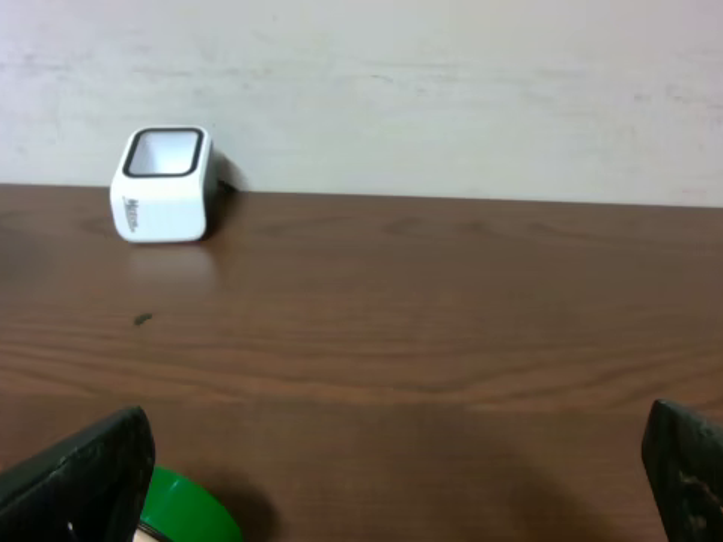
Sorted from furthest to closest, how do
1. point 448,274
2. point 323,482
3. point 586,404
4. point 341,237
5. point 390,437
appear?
point 341,237 > point 448,274 > point 586,404 > point 390,437 > point 323,482

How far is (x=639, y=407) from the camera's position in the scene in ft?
1.036

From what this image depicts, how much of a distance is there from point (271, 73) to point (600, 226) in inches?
16.08

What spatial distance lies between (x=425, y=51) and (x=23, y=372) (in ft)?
1.518

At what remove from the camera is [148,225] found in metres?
0.488

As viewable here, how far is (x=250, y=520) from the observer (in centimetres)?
25.5

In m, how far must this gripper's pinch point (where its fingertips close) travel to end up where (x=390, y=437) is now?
0.215

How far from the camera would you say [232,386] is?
1.102 ft

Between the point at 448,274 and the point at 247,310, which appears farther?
the point at 448,274

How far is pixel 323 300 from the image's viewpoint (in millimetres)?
422

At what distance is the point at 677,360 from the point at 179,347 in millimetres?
373

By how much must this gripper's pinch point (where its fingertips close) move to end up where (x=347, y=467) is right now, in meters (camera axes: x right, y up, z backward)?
(-0.013, -0.078, -0.186)

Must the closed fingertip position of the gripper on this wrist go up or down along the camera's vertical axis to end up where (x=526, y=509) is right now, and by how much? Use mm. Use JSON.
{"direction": "down", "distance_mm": 93}

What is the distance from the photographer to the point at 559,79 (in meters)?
0.523

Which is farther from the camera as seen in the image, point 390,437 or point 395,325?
point 395,325

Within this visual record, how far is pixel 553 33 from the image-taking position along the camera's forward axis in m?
0.500

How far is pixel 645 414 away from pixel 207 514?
0.271m

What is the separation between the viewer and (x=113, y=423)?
0.088 meters

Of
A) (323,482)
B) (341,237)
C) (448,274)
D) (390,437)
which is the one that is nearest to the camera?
(323,482)

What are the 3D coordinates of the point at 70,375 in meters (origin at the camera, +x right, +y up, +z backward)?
(-0.200, -0.072, -0.346)

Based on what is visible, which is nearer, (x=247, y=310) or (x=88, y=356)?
(x=88, y=356)

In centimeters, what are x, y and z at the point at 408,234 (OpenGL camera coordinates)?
(5.2, 4.0, -52.4)

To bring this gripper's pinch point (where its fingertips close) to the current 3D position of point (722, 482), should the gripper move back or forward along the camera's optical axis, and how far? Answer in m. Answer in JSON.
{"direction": "back", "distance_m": 0.025}

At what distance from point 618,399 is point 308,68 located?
0.443m

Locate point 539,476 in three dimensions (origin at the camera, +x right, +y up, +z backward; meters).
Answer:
(0.102, -0.117, -0.273)

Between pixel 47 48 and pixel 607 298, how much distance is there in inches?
25.00

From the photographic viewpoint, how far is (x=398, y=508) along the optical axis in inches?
10.20
